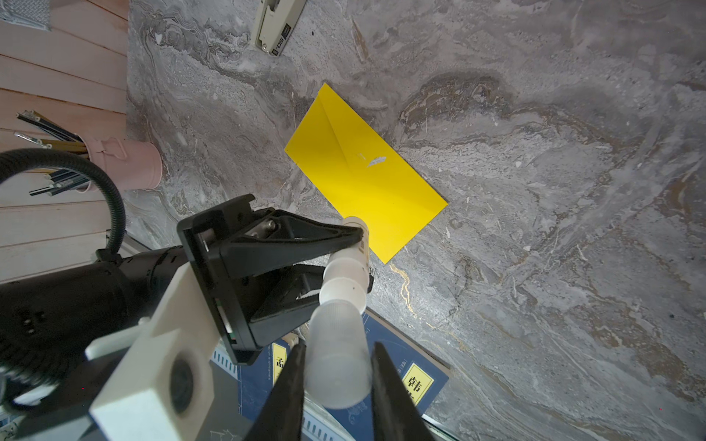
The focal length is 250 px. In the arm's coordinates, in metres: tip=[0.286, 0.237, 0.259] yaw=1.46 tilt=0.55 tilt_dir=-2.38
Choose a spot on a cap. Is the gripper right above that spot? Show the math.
Cap: at (335, 335)
Going straight down, the gripper lands at: (332, 356)
Offset right in the picture: about 0.004 m
Offset up in the picture: about 0.012 m
Picture right, in the arm's axes = (cos(yaw), sin(yaw)) = (cos(1.46), sin(1.46)) = (0.111, 0.994)
Picture up, in the arm's axes = (-sin(yaw), cos(yaw)) = (-0.994, 0.111)
Move = offset right * picture right + offset up * picture up = 0.004 * (0.111, 0.994) + 0.012 * (-0.994, 0.111) = (-0.011, 0.005) m
Goal = tip + move = (0.286, 0.237) + (-0.011, 0.005) = (0.275, 0.242) m
Distance to move = sqrt((-0.011)^2 + 0.005^2) = 0.012 m
Lined up (within 0.02 m)? 0.012 < 0.02, so yes
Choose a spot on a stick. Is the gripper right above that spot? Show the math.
Stick: at (349, 267)
Going straight down, the gripper lands at: (332, 356)
Offset right in the picture: about -0.007 m (measured in the arm's xy plane; from this camera angle, the point appears right of the landing spot)
Offset up in the picture: about 0.021 m
Picture right, in the arm's axes = (cos(yaw), sin(yaw)) = (cos(1.46), sin(1.46)) = (0.111, 0.994)
Picture up, in the arm's axes = (-sin(yaw), cos(yaw)) = (-0.994, 0.111)
Move = offset right * picture right + offset up * picture up = -0.007 * (0.111, 0.994) + 0.021 * (-0.994, 0.111) = (-0.022, -0.005) m
Goal = tip + move = (0.286, 0.237) + (-0.022, -0.005) = (0.264, 0.232) m
Distance to move = sqrt((-0.022)^2 + (-0.005)^2) = 0.023 m
Lined up (within 0.02 m)? 0.023 >= 0.02, so no
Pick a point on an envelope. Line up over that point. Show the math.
Envelope: at (367, 172)
Going straight down, the gripper lands at: (332, 356)
Offset right in the picture: about -0.064 m (measured in the arm's xy plane; from this camera angle, the point appears right of the landing spot)
Offset up in the picture: about 0.076 m
Picture right, in the arm's axes = (cos(yaw), sin(yaw)) = (cos(1.46), sin(1.46)) = (0.111, 0.994)
Picture up, in the arm's axes = (-sin(yaw), cos(yaw)) = (-0.994, 0.111)
Move = offset right * picture right + offset up * picture up = -0.064 * (0.111, 0.994) + 0.076 * (-0.994, 0.111) = (-0.083, -0.055) m
Goal = tip + move = (0.286, 0.237) + (-0.083, -0.055) = (0.203, 0.182) m
Distance to move = sqrt((-0.083)^2 + (-0.055)^2) = 0.100 m
Lined up already (within 0.02 m)? 0.100 >= 0.02, so no
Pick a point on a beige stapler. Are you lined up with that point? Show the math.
Beige stapler: at (275, 27)
Going straight down, the gripper lands at: (332, 356)
Offset right in the picture: about -0.186 m
Offset up in the picture: about 0.259 m
Picture right, in the arm's axes = (cos(yaw), sin(yaw)) = (cos(1.46), sin(1.46)) = (0.111, 0.994)
Picture up, in the arm's axes = (-sin(yaw), cos(yaw)) = (-0.994, 0.111)
Move = offset right * picture right + offset up * picture up = -0.186 * (0.111, 0.994) + 0.259 * (-0.994, 0.111) = (-0.278, -0.156) m
Goal = tip + move = (0.286, 0.237) + (-0.278, -0.156) = (0.008, 0.081) m
Distance to move = sqrt((-0.278)^2 + (-0.156)^2) = 0.319 m
Lined up (within 0.02 m)? 0.319 >= 0.02, so no
